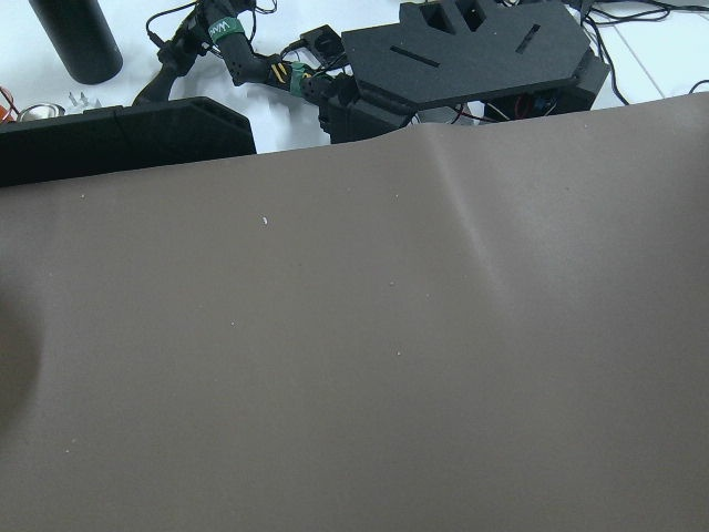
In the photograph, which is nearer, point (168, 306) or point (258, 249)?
point (168, 306)

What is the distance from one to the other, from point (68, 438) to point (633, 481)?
36.7 centimetres

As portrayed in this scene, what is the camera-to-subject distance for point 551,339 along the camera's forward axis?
1.234 ft

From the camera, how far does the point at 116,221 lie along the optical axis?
16.90 inches

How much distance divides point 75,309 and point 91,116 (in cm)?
15.9

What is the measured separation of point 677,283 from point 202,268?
0.372m

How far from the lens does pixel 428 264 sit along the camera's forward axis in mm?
409

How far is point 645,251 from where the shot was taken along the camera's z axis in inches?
16.38

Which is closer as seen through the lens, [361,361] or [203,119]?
[361,361]

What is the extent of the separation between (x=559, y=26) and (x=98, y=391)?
1.806 ft

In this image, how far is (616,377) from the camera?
1.187ft

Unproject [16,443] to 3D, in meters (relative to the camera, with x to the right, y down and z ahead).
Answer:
(-0.223, 0.115, 0.337)

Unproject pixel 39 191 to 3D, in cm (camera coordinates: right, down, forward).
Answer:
(-27.4, -6.8, 44.6)

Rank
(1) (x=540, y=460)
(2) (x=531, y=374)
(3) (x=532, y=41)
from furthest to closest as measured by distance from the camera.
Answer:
(3) (x=532, y=41), (2) (x=531, y=374), (1) (x=540, y=460)

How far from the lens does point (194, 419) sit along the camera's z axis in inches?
13.60

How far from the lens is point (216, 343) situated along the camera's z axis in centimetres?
37.4

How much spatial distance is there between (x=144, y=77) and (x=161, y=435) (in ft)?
1.669

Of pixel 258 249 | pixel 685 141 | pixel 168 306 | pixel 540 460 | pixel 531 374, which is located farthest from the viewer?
pixel 685 141

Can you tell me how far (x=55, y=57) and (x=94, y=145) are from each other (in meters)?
0.351

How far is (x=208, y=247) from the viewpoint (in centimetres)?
41.6

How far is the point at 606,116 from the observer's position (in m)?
0.494

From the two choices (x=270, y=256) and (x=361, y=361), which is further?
(x=270, y=256)

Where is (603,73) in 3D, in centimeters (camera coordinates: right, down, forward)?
(25.5, -20.1, 52.8)
